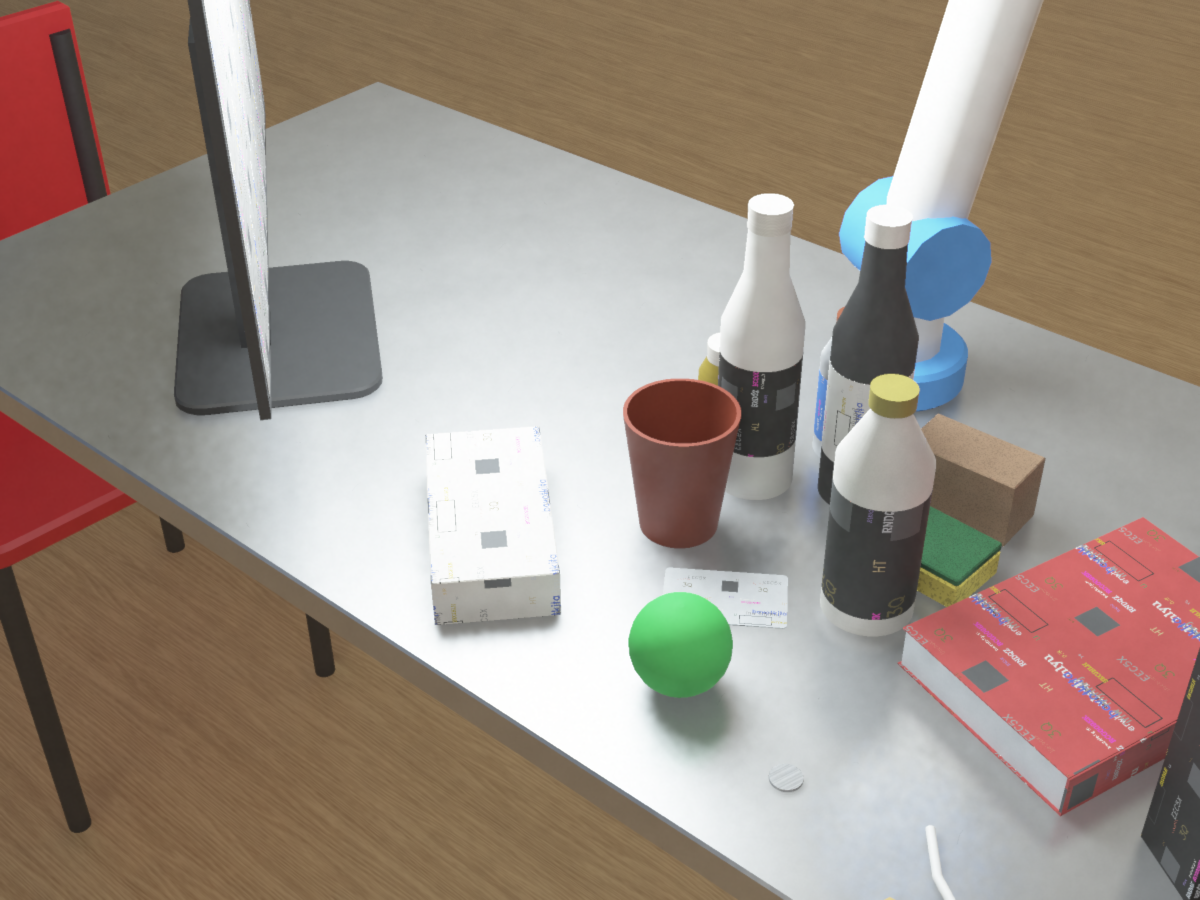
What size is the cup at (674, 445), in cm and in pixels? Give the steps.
Physical size ≈ 12.0 cm
Opposite edges: (654, 542), (688, 379)
Apparent size = sqrt((688 - 654)^2 + (542 - 379)^2) = 167 px
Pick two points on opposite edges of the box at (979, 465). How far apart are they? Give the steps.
Physical size ≈ 6.5 cm
Opposite edges: (957, 519), (991, 436)
Apparent size = sqrt((991 - 957)^2 + (519 - 436)^2) = 90 px
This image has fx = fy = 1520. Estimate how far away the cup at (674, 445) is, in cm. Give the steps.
Distance = focal length * physical size / apparent size = 1520 * 12.0 / 167 = 109.2 cm
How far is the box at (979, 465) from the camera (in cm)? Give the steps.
Distance = focal length * physical size / apparent size = 1520 * 6.5 / 90 = 109.8 cm
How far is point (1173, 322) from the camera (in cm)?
283.7
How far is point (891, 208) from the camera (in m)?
1.018
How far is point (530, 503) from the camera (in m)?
1.076
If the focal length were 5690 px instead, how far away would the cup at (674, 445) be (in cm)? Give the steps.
Distance = focal length * physical size / apparent size = 5690 * 12.0 / 167 = 408.9 cm
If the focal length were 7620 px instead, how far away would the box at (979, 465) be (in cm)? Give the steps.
Distance = focal length * physical size / apparent size = 7620 * 6.5 / 90 = 550.3 cm
